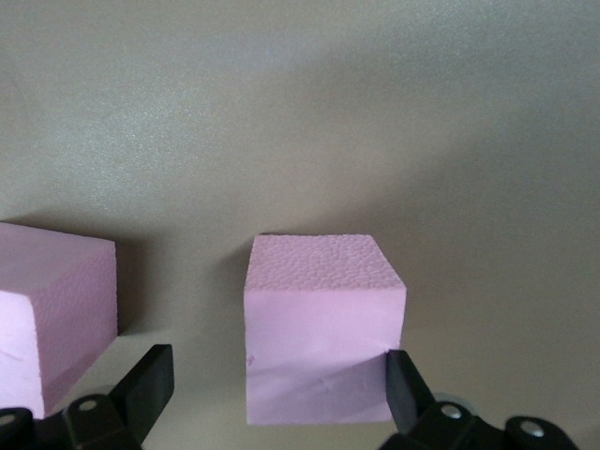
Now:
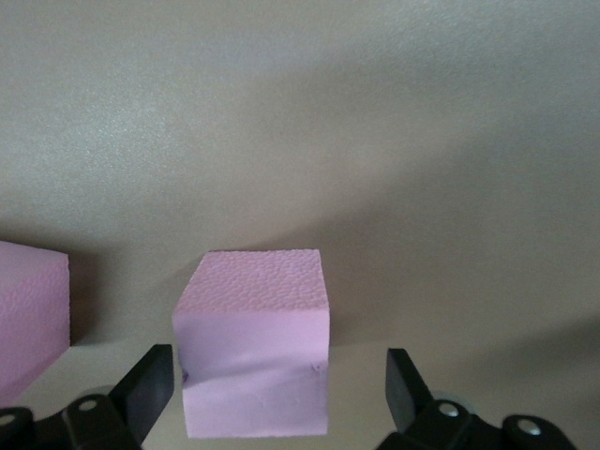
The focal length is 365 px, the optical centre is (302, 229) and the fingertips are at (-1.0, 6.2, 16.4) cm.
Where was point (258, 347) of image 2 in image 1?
[331, 327]
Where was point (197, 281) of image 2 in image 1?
[258, 262]
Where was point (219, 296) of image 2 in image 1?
[288, 276]
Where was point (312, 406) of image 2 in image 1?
[379, 390]
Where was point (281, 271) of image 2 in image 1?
[341, 253]
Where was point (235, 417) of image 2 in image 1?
[299, 403]
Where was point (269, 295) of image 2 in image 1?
[339, 275]
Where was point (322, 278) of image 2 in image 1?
[385, 260]
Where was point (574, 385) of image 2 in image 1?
out of view
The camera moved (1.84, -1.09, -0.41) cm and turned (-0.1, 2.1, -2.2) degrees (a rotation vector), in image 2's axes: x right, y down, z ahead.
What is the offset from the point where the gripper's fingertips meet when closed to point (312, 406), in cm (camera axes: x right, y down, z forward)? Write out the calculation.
Same point in image 1: (379, 390)
Lens distortion: small
With the camera's turn undone = (379, 390) rotated by (0.1, -2.1, 2.2) degrees = (359, 391)
Shift in x = 359 − 312 = 47 px
Pixels from centre = 359 − 302 = 57 px
Depth = (focal length × move right − pixels from centre × move ahead) ÷ shift = (365 × 1.84 − 57 × (-0.41)) ÷ 47 = (671.6 − (-23.37)) ÷ 47 = 694.97 ÷ 47 = 14.8 cm
Right of the camera = (x − centre x) × depth ÷ focal length = (312 − 302) × 14.8 ÷ 365 = 0.4 cm
Down from the camera = (y − centre y) × depth ÷ focal length = (406 − 229) × 14.8 ÷ 365 = 7.2 cm
From the fingertips = (right, down, depth) − fingertips = (0.4, 7.2, 14.8) − (-1.0, 6.2, 16.4) = (1.4, 1.0, -1.6) cm
Between the fingers? yes
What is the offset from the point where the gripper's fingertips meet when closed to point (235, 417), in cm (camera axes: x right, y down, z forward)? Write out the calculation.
Same point in image 1: (299, 403)
Lens distortion: small
With the camera's turn undone = (299, 403) rotated by (0.1, -2.1, 2.2) degrees = (279, 402)
Shift in x = 279 − 235 = 44 px
Pixels from centre = 279 − 302 = -23 px
Depth = (focal length × move right − pixels from centre × move ahead) ÷ shift = (365 × 1.84 − (-23) × (-0.41)) ÷ 44 = (671.6 − 9.43) ÷ 44 = 662.17 ÷ 44 = 15.0 cm
Right of the camera = (x − centre x) × depth ÷ focal length = (235 − 302) × 15.0 ÷ 365 = -2.8 cm
Down from the camera = (y − centre y) × depth ÷ focal length = (417 − 229) × 15.0 ÷ 365 = 7.7 cm
From the fingertips = (right, down, depth) − fingertips = (-2.8, 7.7, 15.0) − (-1.0, 6.2, 16.4) = (-1.8, 1.5, -1.4) cm
Between the fingers? maybe
